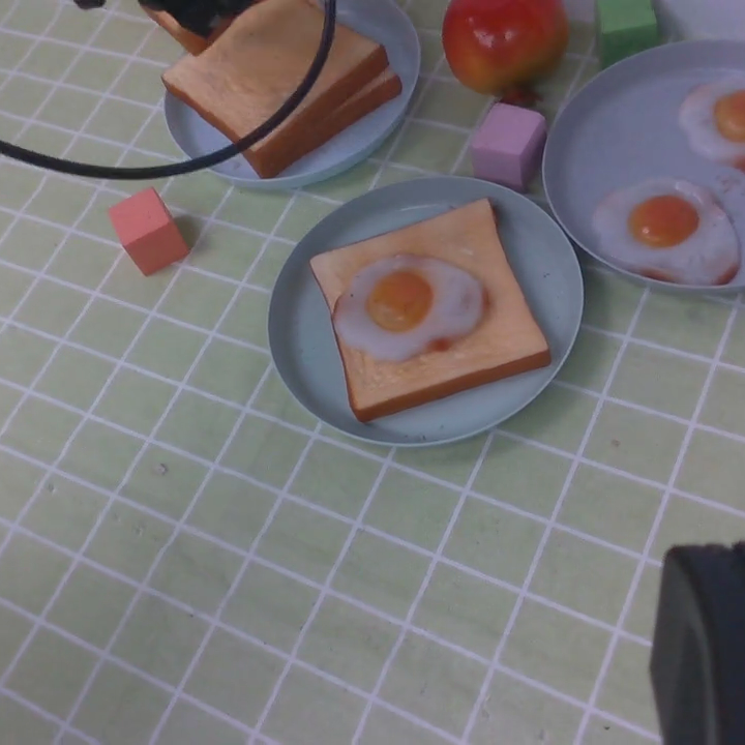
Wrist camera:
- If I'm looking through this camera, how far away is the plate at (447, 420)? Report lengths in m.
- The camera is separated from the plate at (447, 420) by 0.532 metres.
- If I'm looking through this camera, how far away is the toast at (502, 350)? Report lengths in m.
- The camera is separated from the toast at (502, 350) by 0.524 metres.
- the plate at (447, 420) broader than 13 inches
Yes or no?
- no
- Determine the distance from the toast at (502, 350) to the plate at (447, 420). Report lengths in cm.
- The real-world distance between the toast at (502, 350) and the plate at (447, 420) is approximately 5.0 centimetres.
